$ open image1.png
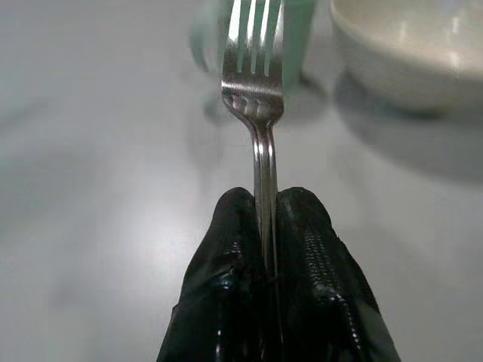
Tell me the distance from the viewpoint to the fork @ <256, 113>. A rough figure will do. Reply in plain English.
Relative to the camera, the fork @ <256, 113> sits at a depth of 12 cm.
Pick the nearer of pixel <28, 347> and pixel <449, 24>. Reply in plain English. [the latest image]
Between pixel <28, 347> and pixel <449, 24>, the lens is nearest to pixel <28, 347>.
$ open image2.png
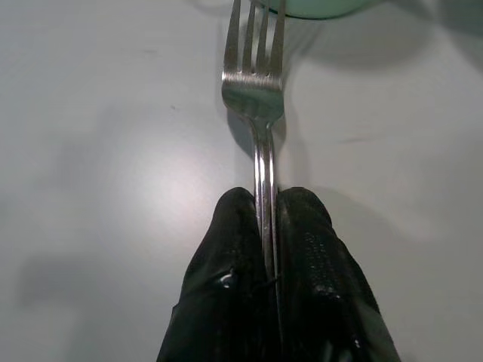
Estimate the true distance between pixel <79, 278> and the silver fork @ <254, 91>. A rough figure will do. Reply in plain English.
distance from pixel <79, 278> to the silver fork @ <254, 91> is roughly 9 cm
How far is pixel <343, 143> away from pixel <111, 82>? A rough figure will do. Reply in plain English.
Taking depth into account, pixel <343, 143> and pixel <111, 82> are 10 cm apart.
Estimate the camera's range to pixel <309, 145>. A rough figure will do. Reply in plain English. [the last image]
Pixel <309, 145> sits 12 cm from the camera.
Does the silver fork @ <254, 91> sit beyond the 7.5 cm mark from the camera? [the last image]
yes
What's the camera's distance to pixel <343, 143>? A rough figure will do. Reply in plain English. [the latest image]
From the lens, pixel <343, 143> is about 12 cm away.
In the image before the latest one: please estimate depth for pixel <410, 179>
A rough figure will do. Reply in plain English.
Pixel <410, 179> lies at roughly 21 cm from the camera.
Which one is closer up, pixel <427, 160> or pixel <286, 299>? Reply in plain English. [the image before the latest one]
Weighing pixel <427, 160> against pixel <286, 299> for camera distance, the nearer is pixel <286, 299>.
